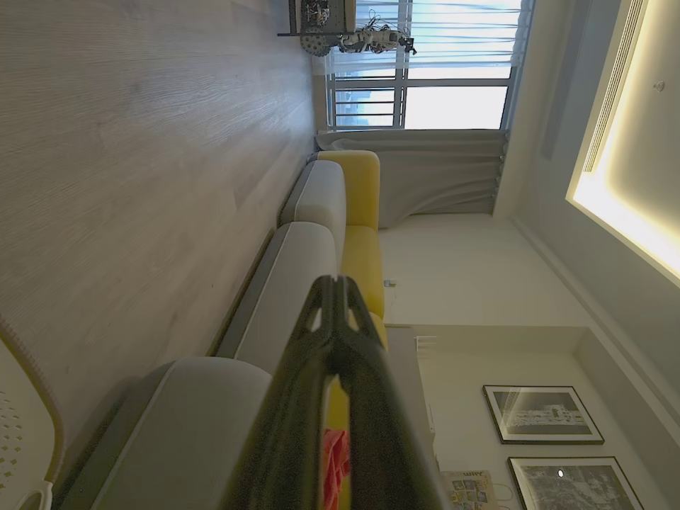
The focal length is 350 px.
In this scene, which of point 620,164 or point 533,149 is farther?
point 533,149

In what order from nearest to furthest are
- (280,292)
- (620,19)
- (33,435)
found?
(33,435)
(280,292)
(620,19)

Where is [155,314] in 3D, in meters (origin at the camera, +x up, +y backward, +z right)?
(-0.143, -0.843, -0.449)

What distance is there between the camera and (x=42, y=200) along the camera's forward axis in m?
0.530

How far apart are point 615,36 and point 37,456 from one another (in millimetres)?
3824

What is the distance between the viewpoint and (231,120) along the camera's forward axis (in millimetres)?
1305

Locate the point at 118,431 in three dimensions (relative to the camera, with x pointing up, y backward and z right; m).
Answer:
(-0.304, -0.592, -0.380)

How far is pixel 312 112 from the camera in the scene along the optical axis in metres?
3.296

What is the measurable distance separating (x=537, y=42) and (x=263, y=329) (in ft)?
11.707

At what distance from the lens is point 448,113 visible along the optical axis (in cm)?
359.2

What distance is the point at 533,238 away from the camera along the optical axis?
3.460 m

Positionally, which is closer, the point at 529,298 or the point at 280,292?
the point at 280,292

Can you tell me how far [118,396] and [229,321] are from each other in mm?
589

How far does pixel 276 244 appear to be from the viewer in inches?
65.36

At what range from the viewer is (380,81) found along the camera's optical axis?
347.7 cm

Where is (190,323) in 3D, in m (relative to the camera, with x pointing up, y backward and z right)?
(-0.199, -1.014, -0.438)

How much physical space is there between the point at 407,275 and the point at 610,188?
6.041ft

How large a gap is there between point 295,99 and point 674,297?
2.870 meters

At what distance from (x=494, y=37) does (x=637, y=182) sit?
1.821 m

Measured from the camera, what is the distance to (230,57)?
1280 millimetres

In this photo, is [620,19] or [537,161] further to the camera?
[537,161]

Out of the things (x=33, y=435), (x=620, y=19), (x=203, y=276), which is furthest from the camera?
(x=620, y=19)

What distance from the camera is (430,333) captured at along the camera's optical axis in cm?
250.6
